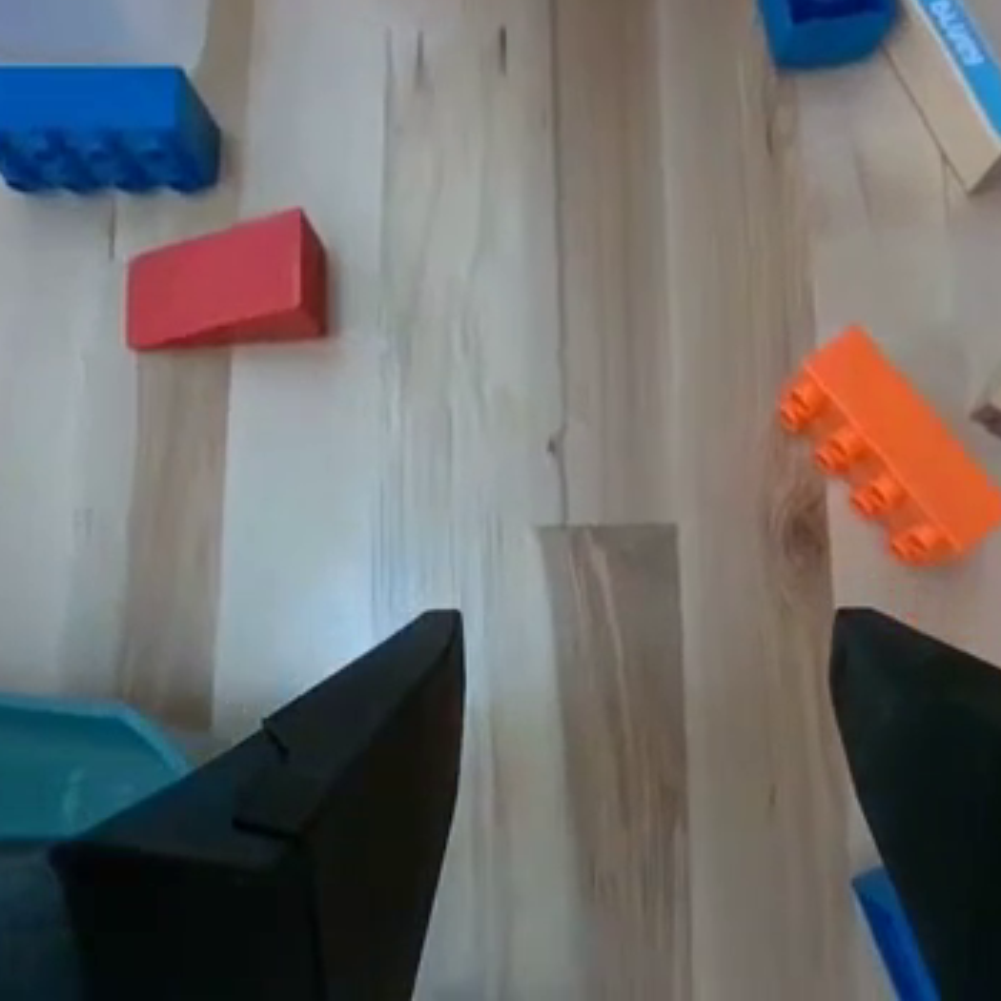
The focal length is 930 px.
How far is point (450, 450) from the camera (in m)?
0.272
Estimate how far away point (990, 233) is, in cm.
28.6
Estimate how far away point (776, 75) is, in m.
0.295
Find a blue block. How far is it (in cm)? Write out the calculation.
Position in the image: (84, 130)
Opposite edges: (84, 67), (84, 193)
Size in the image = 193 - 67 = 126 px
Physical size ≈ 3.6 cm
Distance = focal length * physical size / size in the image = 930 * 3.6 / 126 = 26.6 cm
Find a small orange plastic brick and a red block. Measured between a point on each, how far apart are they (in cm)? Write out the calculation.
Small orange plastic brick: at (885, 444), depth ≈ 24.1 cm
Red block: at (230, 287), depth ≈ 26.2 cm
Difference across the image ≈ 18.4 cm
Depth difference = 26.2 - 24.1 = 2.1 cm
Total distance = sqrt(difference across the image^2 + depth difference^2) = sqrt(18.4^2 + 2.1^2) = 18.5 cm
